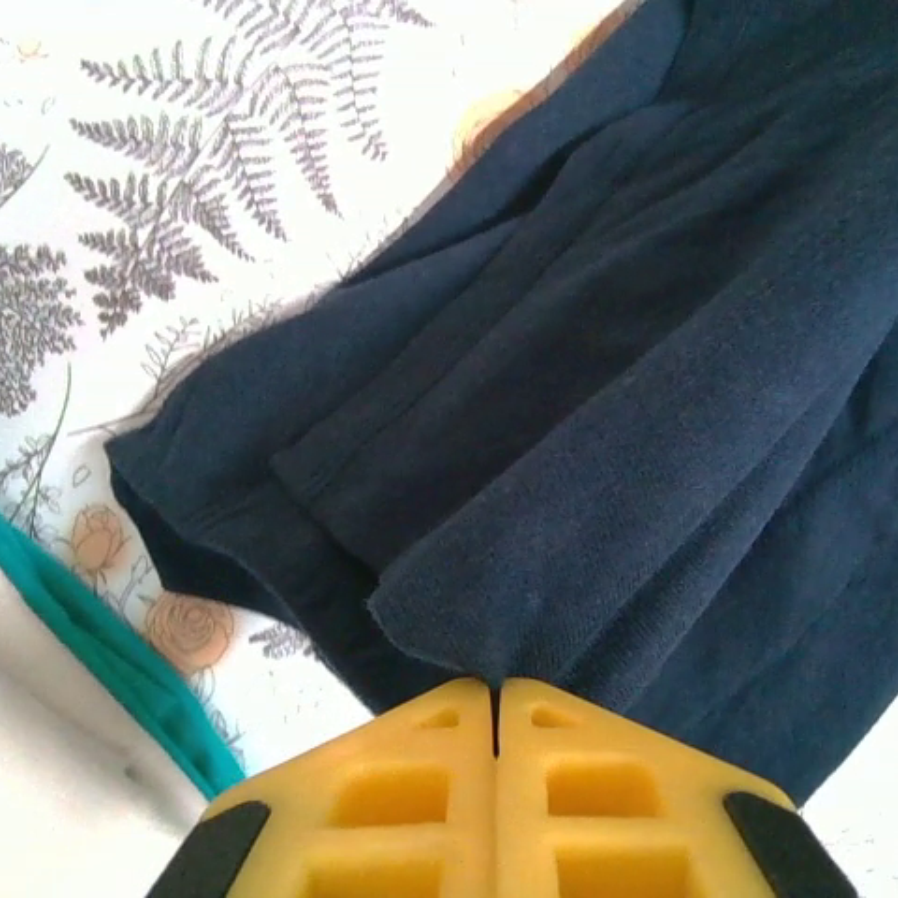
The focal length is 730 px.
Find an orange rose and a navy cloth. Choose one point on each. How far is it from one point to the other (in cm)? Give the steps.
Orange rose: pixel (189, 631), depth ≈ 21.8 cm
Navy cloth: pixel (685, 425), depth ≈ 12.8 cm
Offset across the image ≈ 13.7 cm
Depth offset = 21.8 - 12.8 = 9.0 cm
Distance = sqrt(offset across the image^2 + depth offset^2) = sqrt(13.7^2 + 9.0^2) = 16.4 cm
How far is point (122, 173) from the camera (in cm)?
22.9
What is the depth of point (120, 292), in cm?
22.6
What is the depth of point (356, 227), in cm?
22.3
